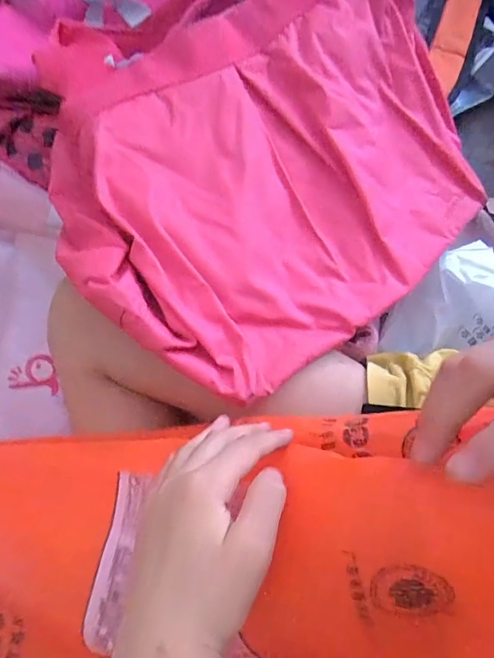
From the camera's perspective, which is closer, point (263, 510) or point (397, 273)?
point (263, 510)

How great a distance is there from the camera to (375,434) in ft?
0.845

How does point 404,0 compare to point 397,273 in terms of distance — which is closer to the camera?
point 397,273

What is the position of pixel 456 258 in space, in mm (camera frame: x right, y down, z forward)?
(206, -68, 394)

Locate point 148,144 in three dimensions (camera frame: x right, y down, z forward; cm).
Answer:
(-7.2, -13.8, 33.5)

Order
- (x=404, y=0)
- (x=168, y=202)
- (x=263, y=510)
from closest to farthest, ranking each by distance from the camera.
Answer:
(x=263, y=510) → (x=168, y=202) → (x=404, y=0)

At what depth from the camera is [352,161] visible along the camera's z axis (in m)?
0.376

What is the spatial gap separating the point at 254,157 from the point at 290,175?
0.112 ft

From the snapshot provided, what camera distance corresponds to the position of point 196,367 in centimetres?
29.9

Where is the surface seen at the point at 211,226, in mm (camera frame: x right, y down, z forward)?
(-25, -78, 329)

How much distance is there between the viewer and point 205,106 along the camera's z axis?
0.351m

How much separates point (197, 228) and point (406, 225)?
19.6 centimetres

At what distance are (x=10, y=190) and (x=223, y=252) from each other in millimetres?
219

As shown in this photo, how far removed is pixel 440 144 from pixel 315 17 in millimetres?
167

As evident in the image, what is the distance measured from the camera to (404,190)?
1.311 feet

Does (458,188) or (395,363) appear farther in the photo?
(458,188)

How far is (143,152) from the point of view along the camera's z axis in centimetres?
33.1

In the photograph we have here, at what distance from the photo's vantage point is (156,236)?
31.0cm

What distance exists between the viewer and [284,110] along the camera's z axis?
1.214 feet

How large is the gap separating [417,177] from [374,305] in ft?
0.500

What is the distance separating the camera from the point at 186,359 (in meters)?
0.300

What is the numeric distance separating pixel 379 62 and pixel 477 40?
0.233 m

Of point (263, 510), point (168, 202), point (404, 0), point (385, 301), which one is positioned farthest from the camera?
point (404, 0)
